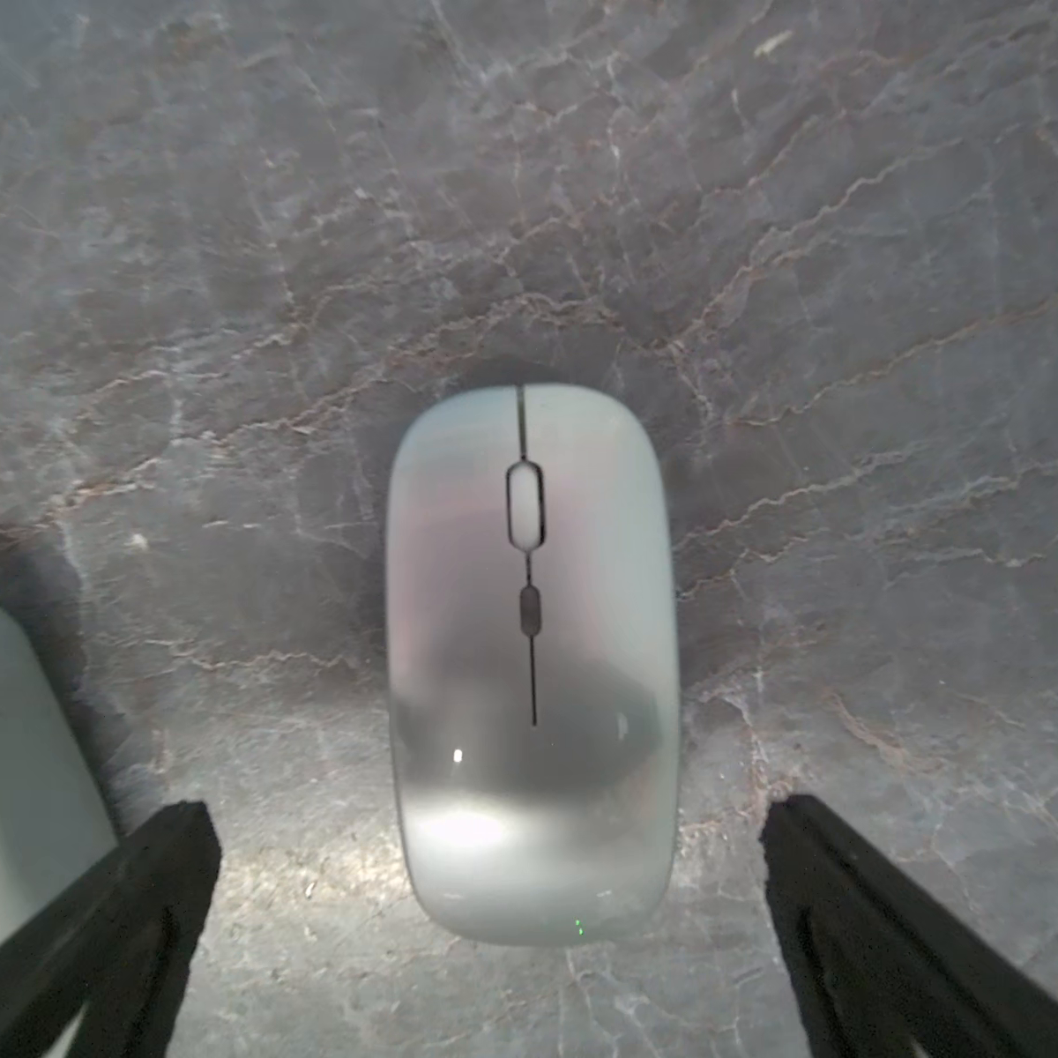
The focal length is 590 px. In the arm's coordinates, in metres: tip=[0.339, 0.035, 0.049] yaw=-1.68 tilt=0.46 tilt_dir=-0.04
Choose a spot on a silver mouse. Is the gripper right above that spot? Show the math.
Silver mouse: pixel (530, 660)
Spot straight below the gripper: (497, 788)
Gap right in the image ≈ 0.006 m
Gap up in the image ≈ 0.025 m
Image right, in the arm's axes = (cos(yaw), sin(yaw)) = (cos(-1.68), sin(-1.68)) = (-0.109, -0.994)
Image up, in the arm's axes = (-sin(yaw), cos(yaw)) = (0.994, -0.109)
Move = gap right * image right + gap up * image up = 0.006 * (-0.109, -0.994) + 0.025 * (0.994, -0.109) = (0.024, -0.009) m
Goal = tip + move = (0.339, 0.035) + (0.024, -0.009) = (0.363, 0.026) m
Distance to move = sqrt(0.024^2 + (-0.009)^2) = 0.026 m
Lined up (within 0.02 m)? 0.026 >= 0.02, so no
